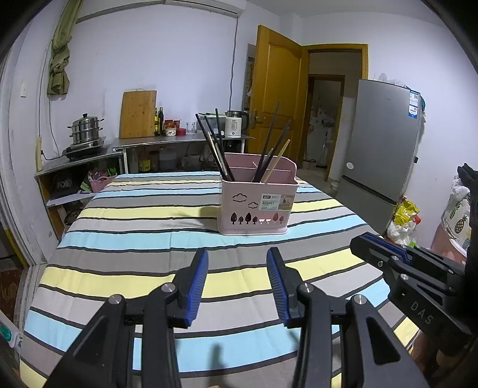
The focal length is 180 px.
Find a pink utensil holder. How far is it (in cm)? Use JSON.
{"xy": [251, 209], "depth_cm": 34.0}
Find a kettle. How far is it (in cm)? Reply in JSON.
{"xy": [233, 129], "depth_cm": 146.2}
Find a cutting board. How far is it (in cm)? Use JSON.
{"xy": [136, 121], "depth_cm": 131.3}
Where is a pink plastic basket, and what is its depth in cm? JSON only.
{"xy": [98, 184], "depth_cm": 101.0}
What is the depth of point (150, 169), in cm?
151.9
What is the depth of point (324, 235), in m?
0.370
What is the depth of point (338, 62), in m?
2.063
